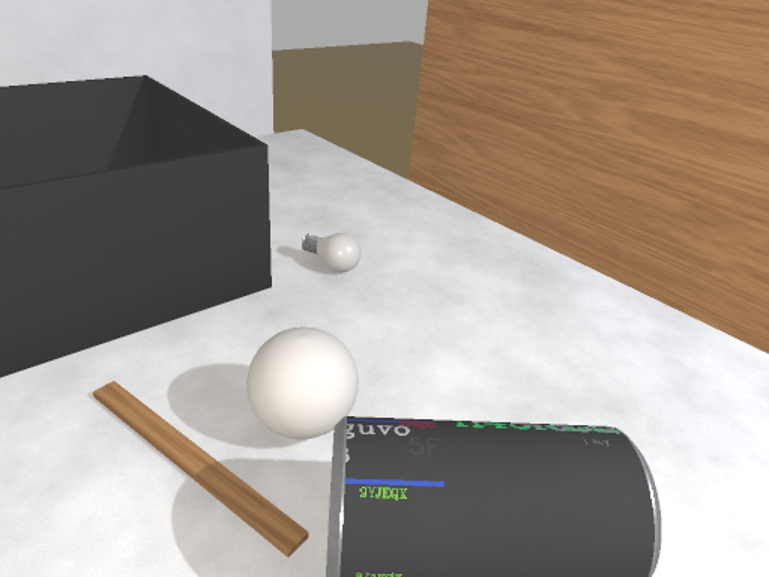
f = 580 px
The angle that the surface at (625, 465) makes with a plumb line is 81 degrees.
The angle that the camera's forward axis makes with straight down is 58 degrees.
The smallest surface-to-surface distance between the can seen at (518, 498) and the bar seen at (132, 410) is 0.9 centimeters.
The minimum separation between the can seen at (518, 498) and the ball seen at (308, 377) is 1.9 centimeters.
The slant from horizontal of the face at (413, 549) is 65 degrees.
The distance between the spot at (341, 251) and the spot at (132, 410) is 18.4 centimeters.
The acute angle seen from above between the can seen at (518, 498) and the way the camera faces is 85 degrees.
